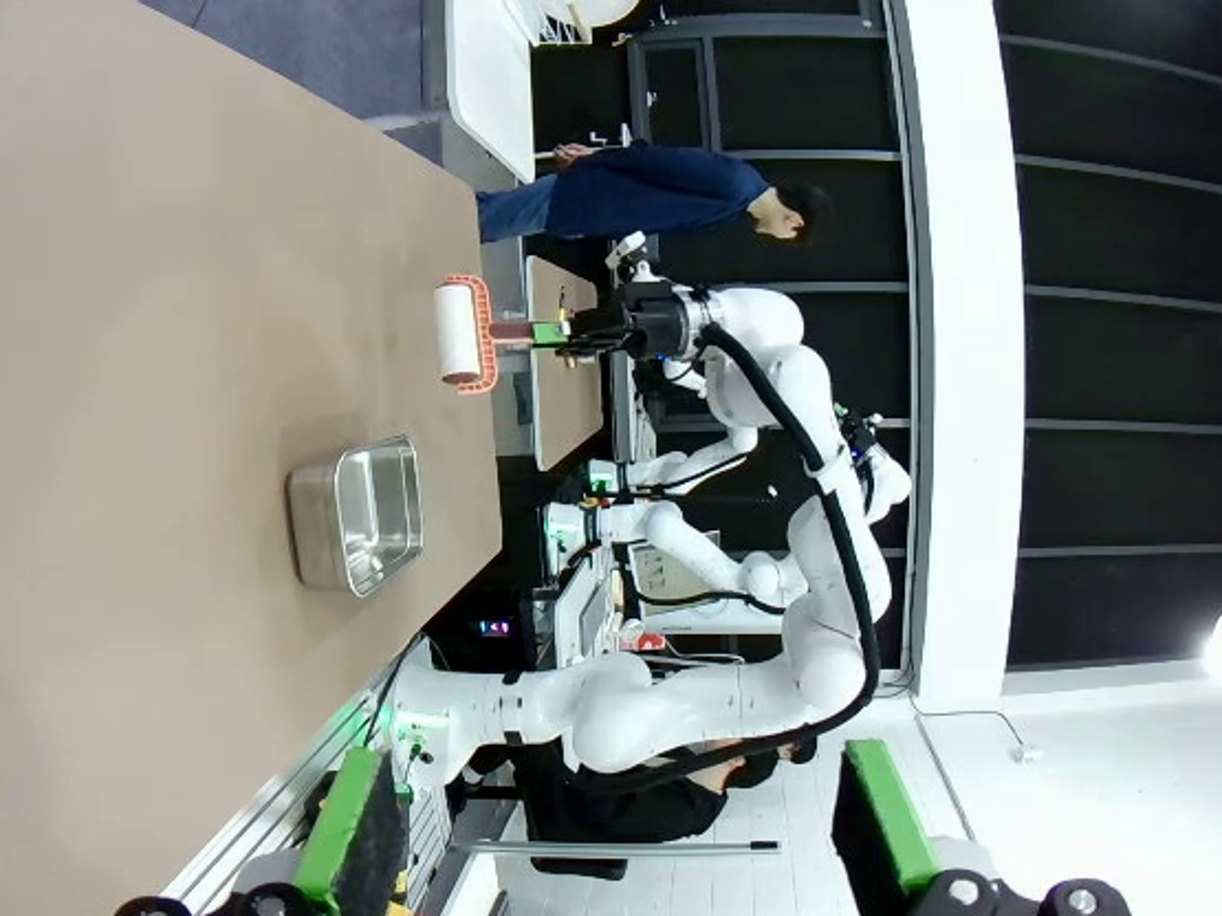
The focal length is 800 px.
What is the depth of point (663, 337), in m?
0.892
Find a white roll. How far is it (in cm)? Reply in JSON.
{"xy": [456, 313], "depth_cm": 82.1}
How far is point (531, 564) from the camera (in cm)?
224.6
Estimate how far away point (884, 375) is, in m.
4.169
